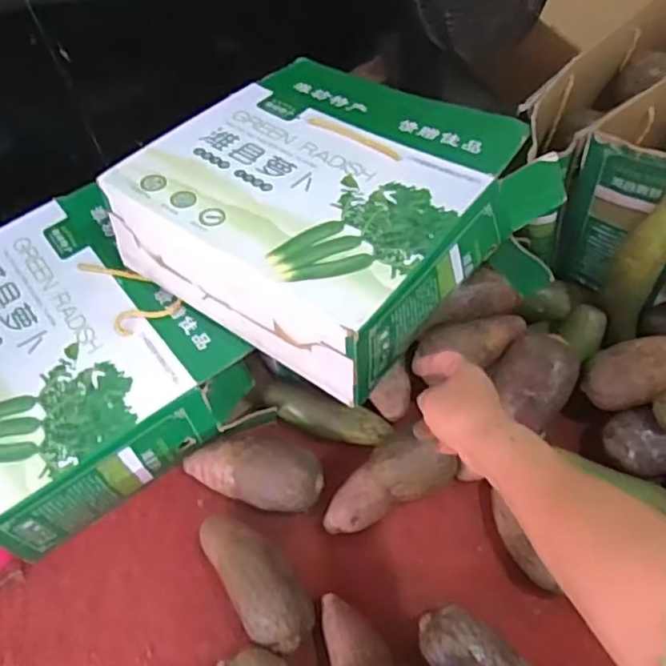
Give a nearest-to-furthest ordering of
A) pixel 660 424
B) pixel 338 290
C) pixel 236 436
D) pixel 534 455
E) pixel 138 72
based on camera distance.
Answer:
pixel 534 455
pixel 338 290
pixel 660 424
pixel 236 436
pixel 138 72

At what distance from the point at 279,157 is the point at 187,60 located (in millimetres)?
497

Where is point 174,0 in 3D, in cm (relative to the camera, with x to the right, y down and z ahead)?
(-26.4, -55.5, 105.9)

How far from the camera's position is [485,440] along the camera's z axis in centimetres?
44.9

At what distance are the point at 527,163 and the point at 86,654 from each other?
719 mm

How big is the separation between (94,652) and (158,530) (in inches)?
5.52

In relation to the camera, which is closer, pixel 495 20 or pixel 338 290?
pixel 338 290

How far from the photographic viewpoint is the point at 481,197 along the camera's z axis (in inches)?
26.58

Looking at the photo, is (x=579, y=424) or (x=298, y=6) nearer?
(x=579, y=424)

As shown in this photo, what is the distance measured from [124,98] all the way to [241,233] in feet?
1.887

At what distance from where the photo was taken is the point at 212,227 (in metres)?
0.645

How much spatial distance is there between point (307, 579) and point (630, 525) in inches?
18.14

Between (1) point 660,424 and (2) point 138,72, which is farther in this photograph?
(2) point 138,72

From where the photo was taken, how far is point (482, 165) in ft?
2.314

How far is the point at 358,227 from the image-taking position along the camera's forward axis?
650mm

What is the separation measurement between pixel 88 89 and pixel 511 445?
3.010 feet

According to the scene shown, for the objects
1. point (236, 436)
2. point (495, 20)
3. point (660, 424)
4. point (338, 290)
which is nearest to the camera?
point (338, 290)

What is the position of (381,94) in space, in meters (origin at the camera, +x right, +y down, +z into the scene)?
(0.062, -0.305, 0.809)

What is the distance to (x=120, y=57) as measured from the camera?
1.044 metres

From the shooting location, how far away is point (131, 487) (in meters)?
0.747

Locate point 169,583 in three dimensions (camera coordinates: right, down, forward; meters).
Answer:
(-0.187, 0.286, 0.724)

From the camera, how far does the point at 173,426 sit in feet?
2.360

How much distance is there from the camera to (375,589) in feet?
2.306
